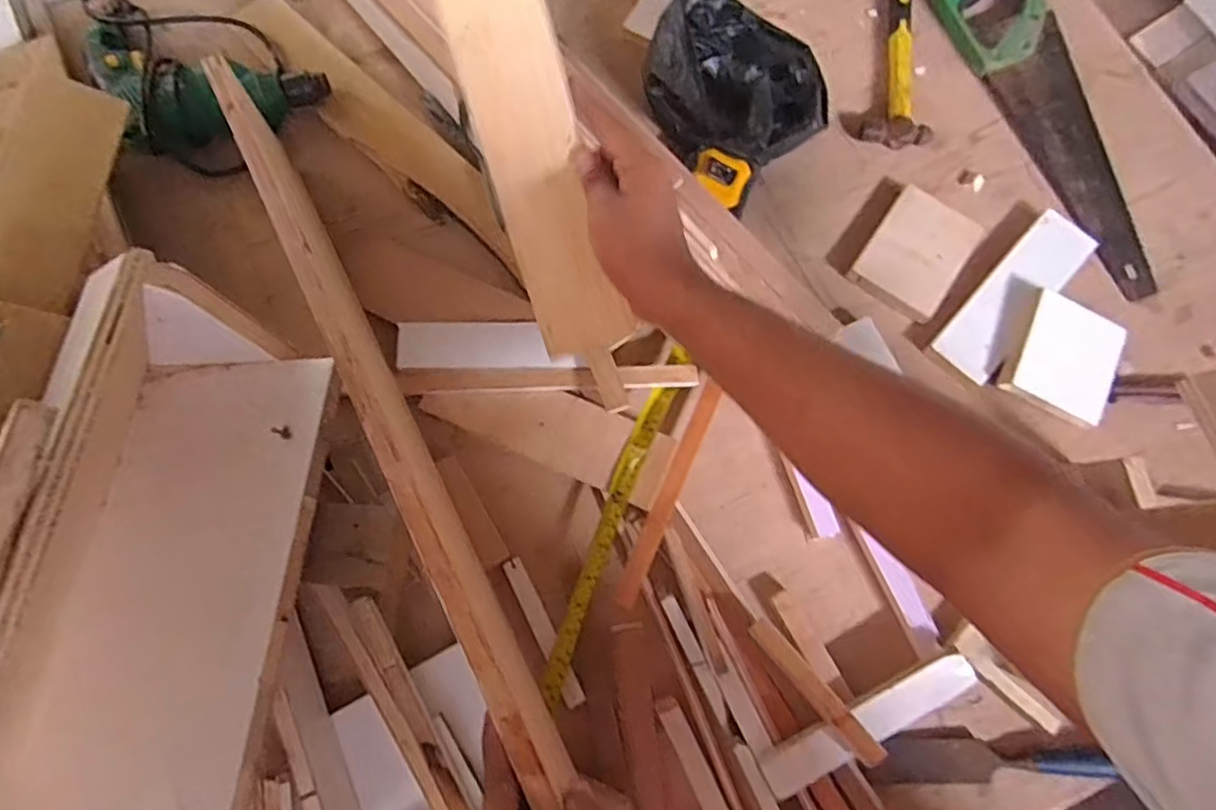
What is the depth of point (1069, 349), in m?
0.652
